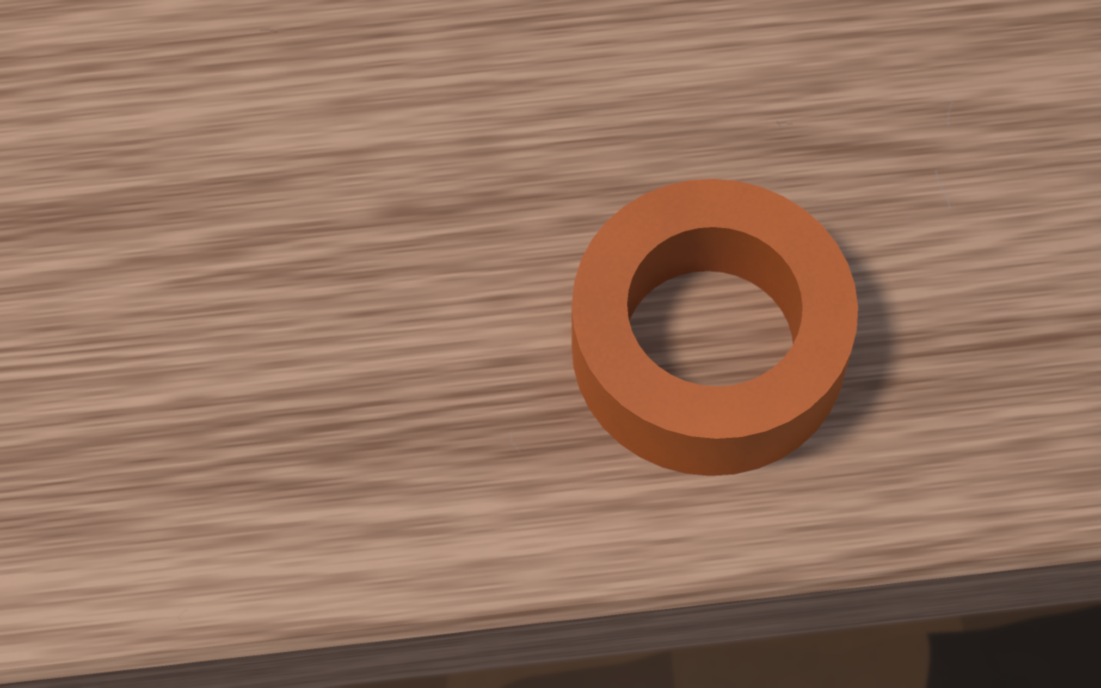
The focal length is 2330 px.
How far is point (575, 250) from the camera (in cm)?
45.1
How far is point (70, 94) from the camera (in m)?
0.466
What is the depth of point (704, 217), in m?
0.433
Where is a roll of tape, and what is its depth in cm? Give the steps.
Pixel: (746, 250)
Edges: (672, 470), (747, 183)
Size in the image = sqrt((747 - 672)**2 + (470 - 183)**2) = 297 px
Actual size ~ 5.5 cm
Distance from the camera = focal length * actual size / size in the image = 2330 * 5.5 / 297 = 43.1 cm
